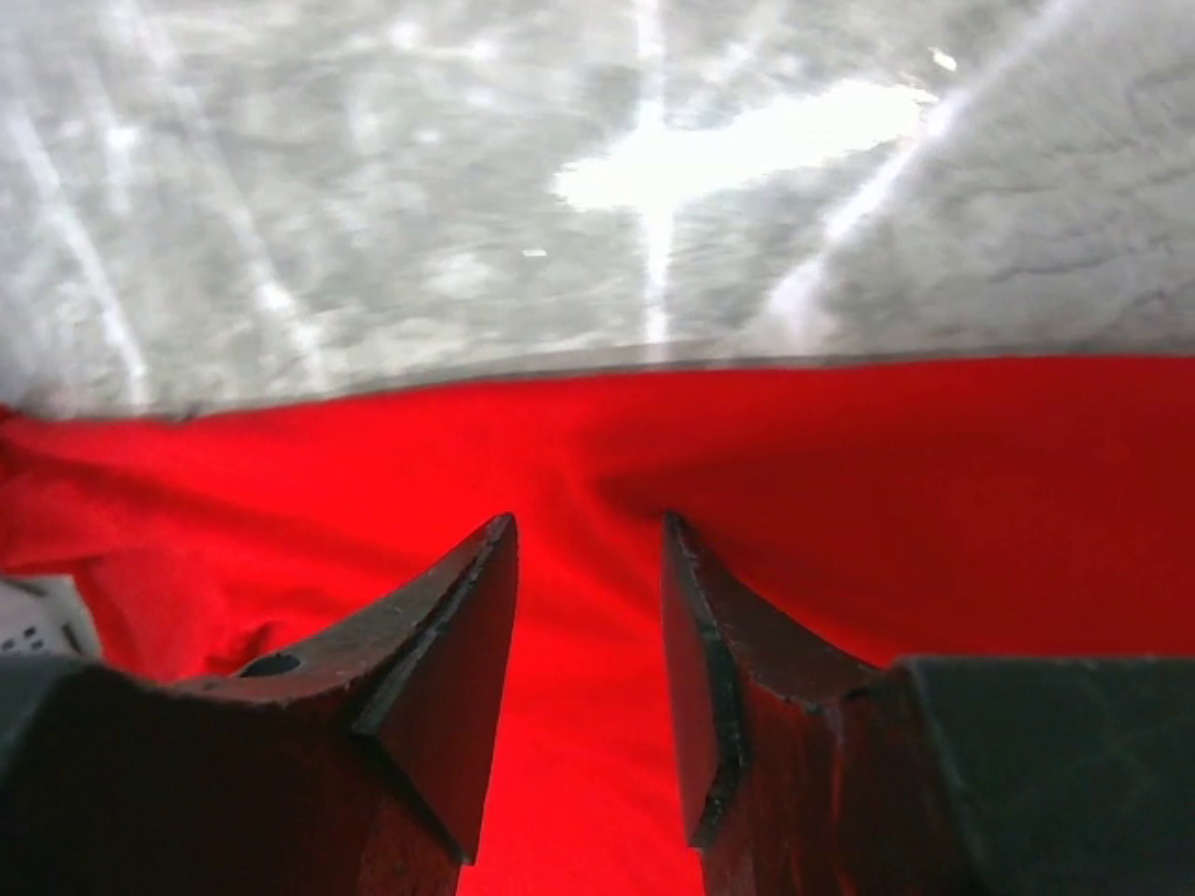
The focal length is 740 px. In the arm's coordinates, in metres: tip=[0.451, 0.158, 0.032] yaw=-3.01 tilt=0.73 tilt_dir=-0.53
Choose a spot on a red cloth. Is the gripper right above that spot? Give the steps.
Red cloth: at (960, 504)
Where the gripper would land: (621, 509)
Offset right in the image ≈ 0.065 m
Offset up in the image ≈ 0.023 m
Image right, in the arm's axes = (cos(yaw), sin(yaw)) = (cos(-3.01), sin(-3.01)) = (-0.991, -0.131)
Image up, in the arm's axes = (-sin(yaw), cos(yaw)) = (0.131, -0.991)
Move = offset right × image right + offset up × image up = 0.065 × (-0.991, -0.131) + 0.023 × (0.131, -0.991) = (-0.061, -0.031) m
Target = tip + move = (0.451, 0.158) + (-0.061, -0.031) = (0.390, 0.127) m
Distance to move = √((-0.061)² + (-0.031)²) = 0.068 m
Lined up (within 0.02 m)? 0.068 ≥ 0.02, so no
